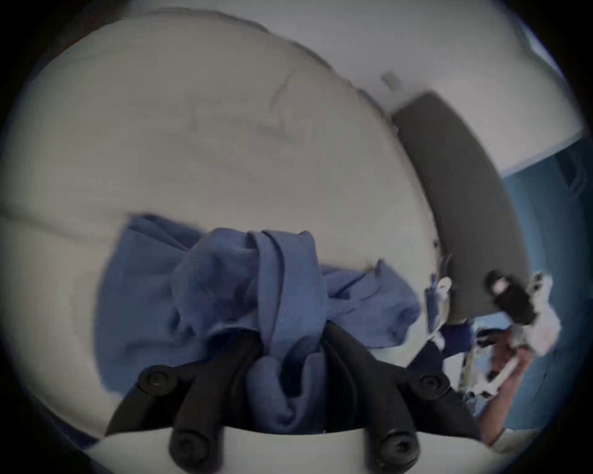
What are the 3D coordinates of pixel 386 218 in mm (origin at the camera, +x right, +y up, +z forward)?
(198, 41, 354)

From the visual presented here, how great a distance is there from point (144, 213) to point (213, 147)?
10.1 centimetres

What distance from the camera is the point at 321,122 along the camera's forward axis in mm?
324

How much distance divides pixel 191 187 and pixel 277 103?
238 millimetres

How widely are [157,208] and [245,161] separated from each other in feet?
0.352

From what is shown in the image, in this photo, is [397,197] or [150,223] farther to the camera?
[397,197]

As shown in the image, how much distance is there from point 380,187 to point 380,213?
91 millimetres

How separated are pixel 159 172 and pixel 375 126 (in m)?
0.798

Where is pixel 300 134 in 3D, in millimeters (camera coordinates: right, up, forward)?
(6, 172, 260)

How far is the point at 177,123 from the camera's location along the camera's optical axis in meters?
0.141

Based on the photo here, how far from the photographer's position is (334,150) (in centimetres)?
30.7

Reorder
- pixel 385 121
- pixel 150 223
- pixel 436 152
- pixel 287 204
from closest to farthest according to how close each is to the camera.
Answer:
pixel 150 223
pixel 287 204
pixel 436 152
pixel 385 121

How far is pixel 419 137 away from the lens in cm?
85.8

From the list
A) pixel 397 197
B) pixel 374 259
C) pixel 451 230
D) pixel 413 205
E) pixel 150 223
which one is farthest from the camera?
pixel 451 230

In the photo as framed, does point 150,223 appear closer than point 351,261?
Yes

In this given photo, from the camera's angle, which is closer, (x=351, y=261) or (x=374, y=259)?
(x=351, y=261)

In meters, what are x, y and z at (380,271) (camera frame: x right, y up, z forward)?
(0.132, -0.052, 0.253)

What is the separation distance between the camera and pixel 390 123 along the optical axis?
0.987m

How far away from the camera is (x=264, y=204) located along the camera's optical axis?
0.591 feet

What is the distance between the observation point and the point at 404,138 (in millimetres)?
952

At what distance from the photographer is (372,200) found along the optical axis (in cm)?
33.6

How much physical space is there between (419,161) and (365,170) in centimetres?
85.1

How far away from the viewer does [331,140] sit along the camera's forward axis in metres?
0.317
